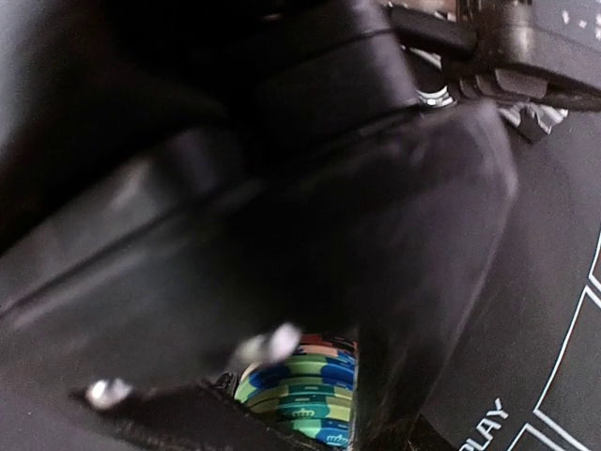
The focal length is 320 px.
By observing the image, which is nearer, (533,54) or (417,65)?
(533,54)

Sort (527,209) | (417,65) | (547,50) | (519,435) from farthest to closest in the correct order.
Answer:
(417,65) > (527,209) > (519,435) > (547,50)

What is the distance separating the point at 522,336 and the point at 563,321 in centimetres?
2.9

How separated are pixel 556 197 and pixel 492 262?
0.202 ft

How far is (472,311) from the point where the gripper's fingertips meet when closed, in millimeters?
76

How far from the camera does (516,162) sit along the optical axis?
0.457ft

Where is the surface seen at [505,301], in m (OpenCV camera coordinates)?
(0.089, 0.034, 0.118)

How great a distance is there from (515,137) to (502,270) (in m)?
0.076

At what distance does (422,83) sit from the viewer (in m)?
0.151

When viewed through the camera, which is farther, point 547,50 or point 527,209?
point 527,209

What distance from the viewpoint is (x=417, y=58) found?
0.515 feet

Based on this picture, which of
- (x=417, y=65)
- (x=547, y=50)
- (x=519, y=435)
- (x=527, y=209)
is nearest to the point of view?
(x=547, y=50)

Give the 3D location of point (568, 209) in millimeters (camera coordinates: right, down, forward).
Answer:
(144, -8, 131)

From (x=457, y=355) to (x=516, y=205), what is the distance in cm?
7.7

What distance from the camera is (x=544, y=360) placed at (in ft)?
0.357

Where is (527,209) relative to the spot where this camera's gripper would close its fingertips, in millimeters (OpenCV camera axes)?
(110, -59, 38)

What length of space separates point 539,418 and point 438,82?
0.582 ft

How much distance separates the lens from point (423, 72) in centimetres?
15.3

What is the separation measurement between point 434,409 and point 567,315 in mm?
83

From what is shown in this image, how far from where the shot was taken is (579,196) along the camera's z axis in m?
0.134

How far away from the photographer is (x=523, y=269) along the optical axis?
0.401ft

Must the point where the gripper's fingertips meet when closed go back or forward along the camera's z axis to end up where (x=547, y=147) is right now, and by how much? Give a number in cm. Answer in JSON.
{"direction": "forward", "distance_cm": 5.0}

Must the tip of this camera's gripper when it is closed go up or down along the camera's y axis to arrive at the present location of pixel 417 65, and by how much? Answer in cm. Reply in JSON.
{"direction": "up", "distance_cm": 14.0}

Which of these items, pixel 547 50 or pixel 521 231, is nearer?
pixel 547 50

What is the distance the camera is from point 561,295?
11.8 centimetres

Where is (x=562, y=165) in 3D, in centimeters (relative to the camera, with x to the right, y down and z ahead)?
(14.9, -3.3, 14.0)

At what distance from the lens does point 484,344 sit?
11.3cm
